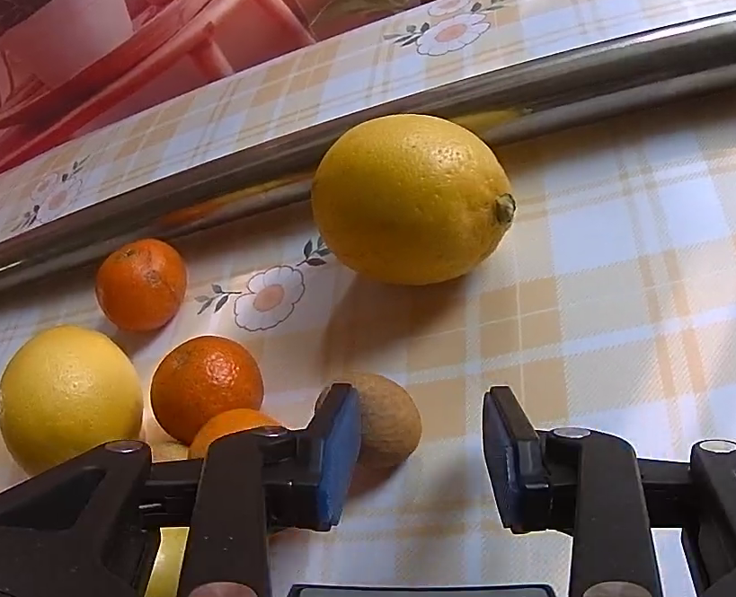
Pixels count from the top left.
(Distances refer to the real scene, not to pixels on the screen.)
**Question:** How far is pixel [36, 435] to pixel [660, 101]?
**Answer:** 26.1 cm

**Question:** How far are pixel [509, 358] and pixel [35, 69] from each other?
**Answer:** 65.0 cm

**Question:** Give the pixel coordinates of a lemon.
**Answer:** [409, 199]

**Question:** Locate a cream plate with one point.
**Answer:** cream plate not visible

